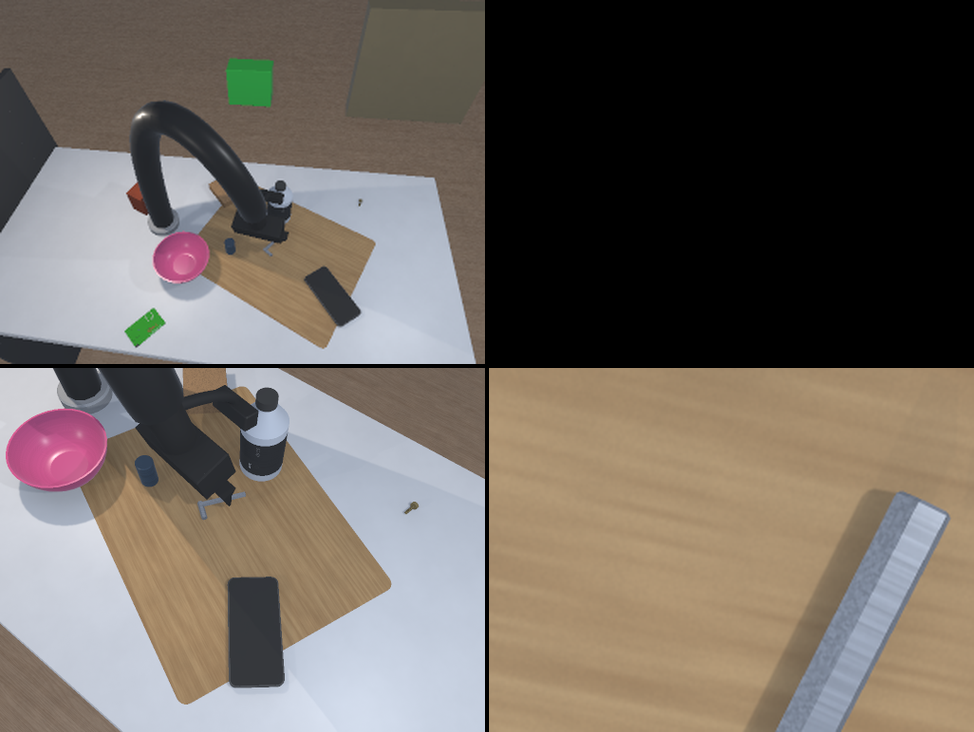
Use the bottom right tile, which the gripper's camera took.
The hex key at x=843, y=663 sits 0.13 m from the camera.
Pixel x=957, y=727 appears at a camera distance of 0.14 m.
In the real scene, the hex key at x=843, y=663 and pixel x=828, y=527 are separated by 0.02 m, point to point.
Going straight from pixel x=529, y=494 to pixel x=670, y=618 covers 0.03 m.
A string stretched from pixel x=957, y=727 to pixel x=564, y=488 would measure 0.07 m.
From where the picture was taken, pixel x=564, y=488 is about 0.13 m away.
